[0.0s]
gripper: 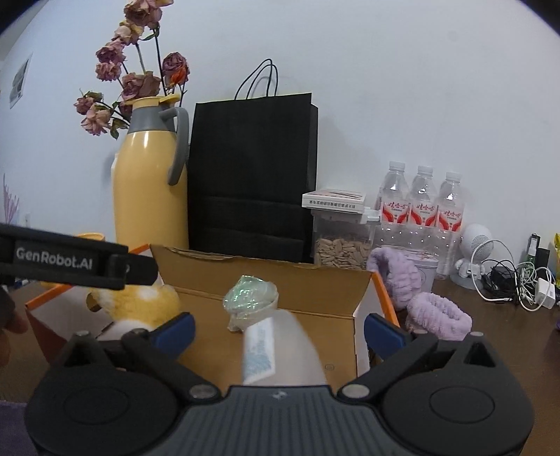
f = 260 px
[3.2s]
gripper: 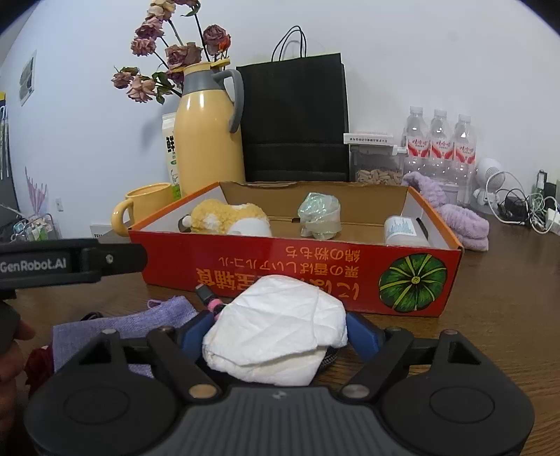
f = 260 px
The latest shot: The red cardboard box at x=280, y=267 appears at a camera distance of 0.218m.
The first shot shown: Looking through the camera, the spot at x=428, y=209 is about 0.448m away.
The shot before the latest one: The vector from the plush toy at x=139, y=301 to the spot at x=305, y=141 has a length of 0.350m.
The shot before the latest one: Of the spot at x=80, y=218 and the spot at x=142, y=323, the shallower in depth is the spot at x=142, y=323.
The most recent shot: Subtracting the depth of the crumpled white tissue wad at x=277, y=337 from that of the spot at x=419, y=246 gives 0.083m.
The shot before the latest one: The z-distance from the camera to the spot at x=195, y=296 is 0.359m.
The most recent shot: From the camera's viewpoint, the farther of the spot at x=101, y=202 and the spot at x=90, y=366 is the spot at x=101, y=202.
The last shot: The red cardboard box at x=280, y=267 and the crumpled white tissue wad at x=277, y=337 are 0.105m apart.
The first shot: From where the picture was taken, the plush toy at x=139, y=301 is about 0.225m away.
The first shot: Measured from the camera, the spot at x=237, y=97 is 0.524m away.
